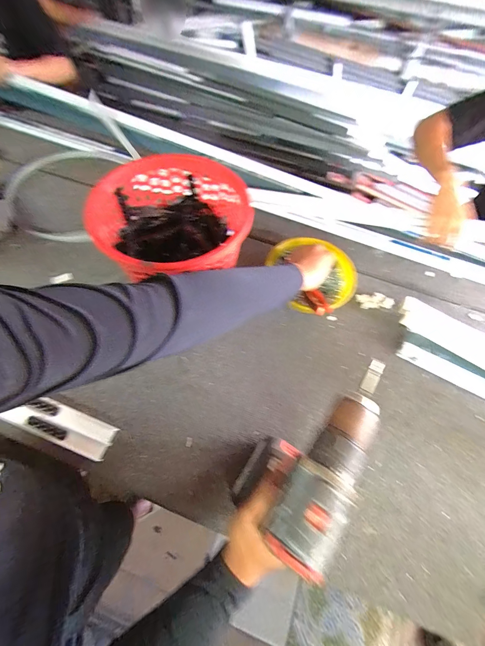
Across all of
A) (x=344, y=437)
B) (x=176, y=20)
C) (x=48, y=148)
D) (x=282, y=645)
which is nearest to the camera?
(x=344, y=437)

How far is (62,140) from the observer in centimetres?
94.7

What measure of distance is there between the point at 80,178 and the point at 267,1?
1.553 metres

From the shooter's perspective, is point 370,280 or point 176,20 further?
point 176,20

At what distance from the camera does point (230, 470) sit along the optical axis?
1.668ft

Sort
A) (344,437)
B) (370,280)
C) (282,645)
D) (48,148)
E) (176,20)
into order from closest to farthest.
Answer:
1. (344,437)
2. (370,280)
3. (48,148)
4. (282,645)
5. (176,20)

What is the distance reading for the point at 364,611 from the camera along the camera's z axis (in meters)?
1.309

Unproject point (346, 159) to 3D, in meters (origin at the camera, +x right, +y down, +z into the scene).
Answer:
(0.571, -0.898, 1.539)

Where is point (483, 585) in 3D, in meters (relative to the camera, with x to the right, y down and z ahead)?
(0.392, 0.428, 0.456)

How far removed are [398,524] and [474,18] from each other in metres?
2.183

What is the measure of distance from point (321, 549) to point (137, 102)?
210.4 centimetres

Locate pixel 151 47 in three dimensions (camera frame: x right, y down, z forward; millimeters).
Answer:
(-477, -1451, 1477)

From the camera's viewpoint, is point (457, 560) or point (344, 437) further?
point (457, 560)

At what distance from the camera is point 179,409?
0.551 meters

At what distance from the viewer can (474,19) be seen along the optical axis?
4.433 ft

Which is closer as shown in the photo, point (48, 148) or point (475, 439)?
point (475, 439)

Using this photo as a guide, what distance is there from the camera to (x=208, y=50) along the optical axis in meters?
1.700

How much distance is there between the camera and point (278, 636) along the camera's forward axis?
1.220 m

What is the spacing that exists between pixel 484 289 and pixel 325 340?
1.639 ft

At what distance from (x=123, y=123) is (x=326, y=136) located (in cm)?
109.8

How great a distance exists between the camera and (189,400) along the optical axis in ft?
1.840

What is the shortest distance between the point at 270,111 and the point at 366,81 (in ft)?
2.038

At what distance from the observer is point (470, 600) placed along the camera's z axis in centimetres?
44.4
